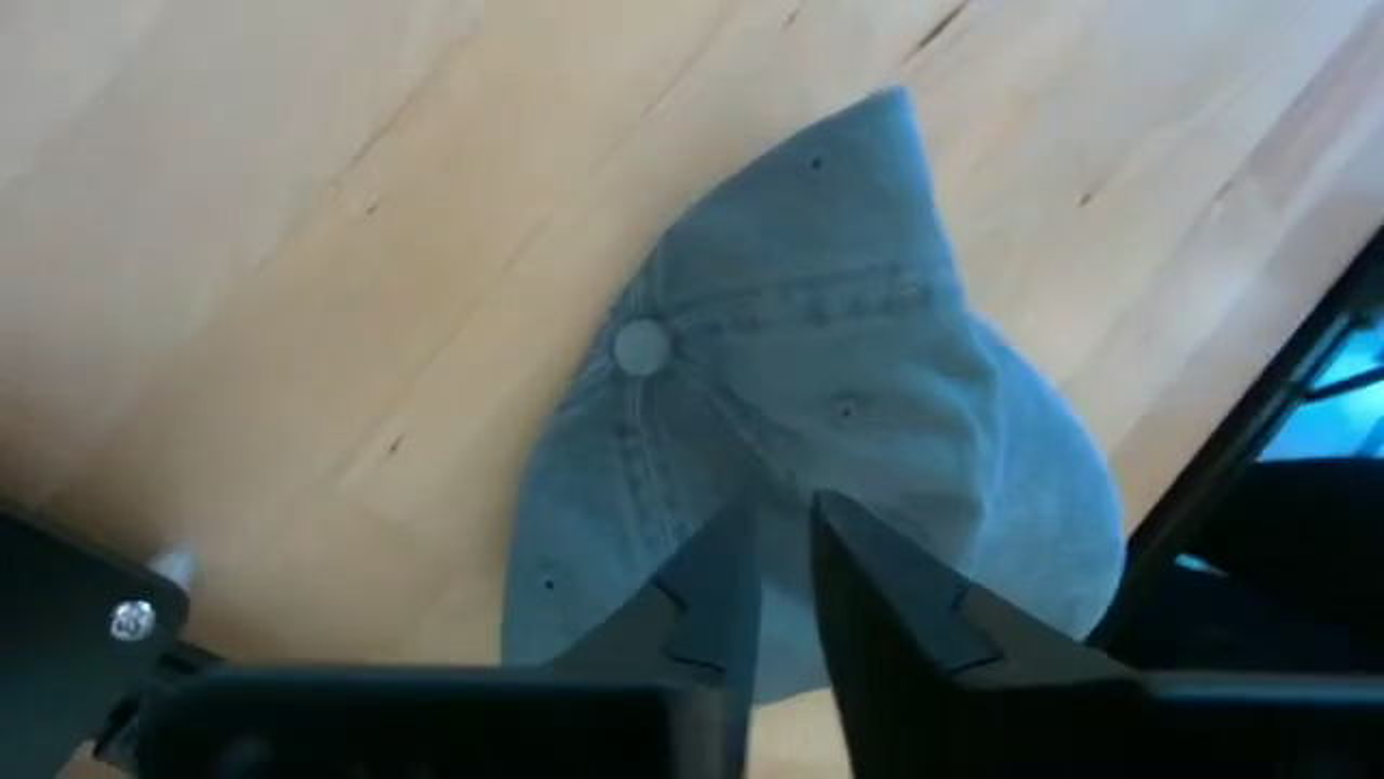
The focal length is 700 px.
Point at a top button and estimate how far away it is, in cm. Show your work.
Location: (641, 338)
Opposite edges: (615, 348), (669, 348)
Span in pixels = 669 - 615 = 54 px
Physical span ≈ 1.4 cm
Depth = focal length × physical span / span in pixels = 700 × 1.4 / 54 = 18.1 cm
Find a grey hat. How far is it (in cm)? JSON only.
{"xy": [794, 371], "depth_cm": 18.5}
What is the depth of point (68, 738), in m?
0.17
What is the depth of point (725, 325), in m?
0.18
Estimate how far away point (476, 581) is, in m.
0.23
